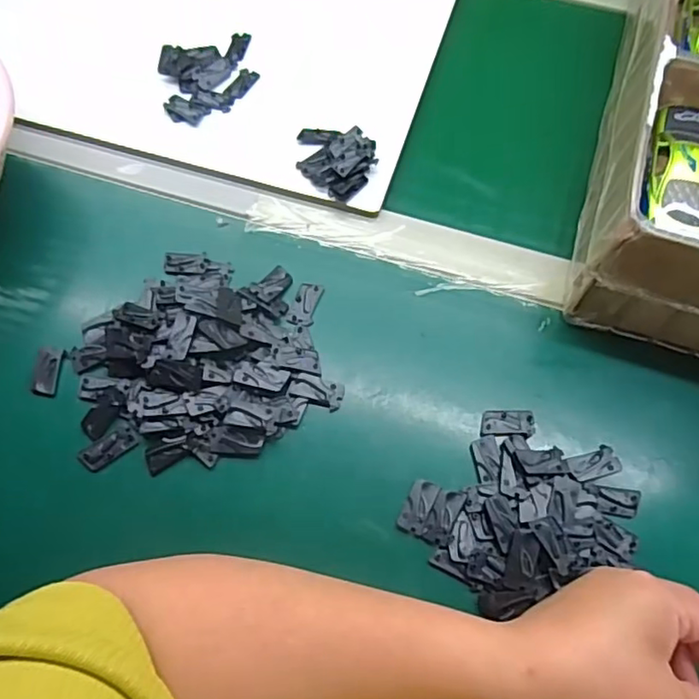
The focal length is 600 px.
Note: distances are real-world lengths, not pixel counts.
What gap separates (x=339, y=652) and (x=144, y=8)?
55.2 cm

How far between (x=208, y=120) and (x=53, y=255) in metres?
0.162

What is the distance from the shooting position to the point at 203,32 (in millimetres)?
524

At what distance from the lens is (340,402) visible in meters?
0.398

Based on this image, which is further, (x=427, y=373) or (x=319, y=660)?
(x=427, y=373)

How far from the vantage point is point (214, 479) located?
1.225 feet

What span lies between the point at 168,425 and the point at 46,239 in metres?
0.185

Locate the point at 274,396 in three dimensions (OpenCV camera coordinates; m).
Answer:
(-0.049, 0.031, 0.390)

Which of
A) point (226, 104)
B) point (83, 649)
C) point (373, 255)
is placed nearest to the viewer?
point (83, 649)

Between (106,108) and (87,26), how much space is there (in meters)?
0.108

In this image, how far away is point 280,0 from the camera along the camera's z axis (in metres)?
0.546

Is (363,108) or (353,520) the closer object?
(353,520)

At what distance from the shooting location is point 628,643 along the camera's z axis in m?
0.269

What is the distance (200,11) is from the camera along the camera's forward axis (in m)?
0.538

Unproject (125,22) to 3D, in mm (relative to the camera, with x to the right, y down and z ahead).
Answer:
(-199, -289, 530)

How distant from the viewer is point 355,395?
40.0 centimetres

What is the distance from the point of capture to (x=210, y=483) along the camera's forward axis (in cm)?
37.2

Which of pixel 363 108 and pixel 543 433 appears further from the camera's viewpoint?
pixel 363 108

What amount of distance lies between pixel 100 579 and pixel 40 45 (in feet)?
1.465

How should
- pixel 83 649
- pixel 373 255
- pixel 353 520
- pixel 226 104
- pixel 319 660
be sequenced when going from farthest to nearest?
pixel 226 104 → pixel 373 255 → pixel 353 520 → pixel 319 660 → pixel 83 649

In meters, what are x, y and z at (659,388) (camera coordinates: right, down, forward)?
(0.222, 0.028, 0.428)

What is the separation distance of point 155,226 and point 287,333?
5.40 inches

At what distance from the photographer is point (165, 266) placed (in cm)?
43.4
